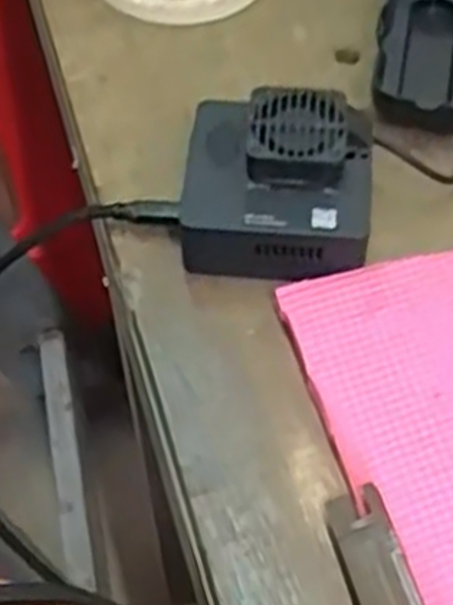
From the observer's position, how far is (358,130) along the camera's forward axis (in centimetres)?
42.1

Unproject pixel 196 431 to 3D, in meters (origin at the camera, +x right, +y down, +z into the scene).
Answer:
(-0.012, 0.050, 0.382)

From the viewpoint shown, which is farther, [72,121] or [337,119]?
[72,121]

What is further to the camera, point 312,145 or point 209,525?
point 312,145

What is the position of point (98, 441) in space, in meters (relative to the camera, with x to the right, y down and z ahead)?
(-0.145, 0.159, 1.121)

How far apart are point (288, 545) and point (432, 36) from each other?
0.29 metres

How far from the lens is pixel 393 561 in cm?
33.4

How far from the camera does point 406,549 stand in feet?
1.12

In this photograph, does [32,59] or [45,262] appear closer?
[32,59]

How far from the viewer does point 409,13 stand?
513 mm

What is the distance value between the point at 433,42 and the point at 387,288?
174 mm

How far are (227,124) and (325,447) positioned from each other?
148mm

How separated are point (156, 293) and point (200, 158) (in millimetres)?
61

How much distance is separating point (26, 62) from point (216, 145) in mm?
526

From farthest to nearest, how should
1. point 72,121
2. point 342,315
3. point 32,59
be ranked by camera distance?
point 32,59 → point 72,121 → point 342,315

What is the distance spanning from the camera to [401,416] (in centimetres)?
37.3

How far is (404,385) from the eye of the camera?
380 mm

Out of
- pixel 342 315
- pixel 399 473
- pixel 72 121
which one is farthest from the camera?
pixel 72 121

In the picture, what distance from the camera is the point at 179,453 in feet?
1.24

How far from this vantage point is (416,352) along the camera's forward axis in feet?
1.27

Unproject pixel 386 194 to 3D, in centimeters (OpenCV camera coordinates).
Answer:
(7.0, -4.7, 43.7)

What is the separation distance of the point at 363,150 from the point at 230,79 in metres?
0.10

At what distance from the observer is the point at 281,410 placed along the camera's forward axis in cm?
38.7
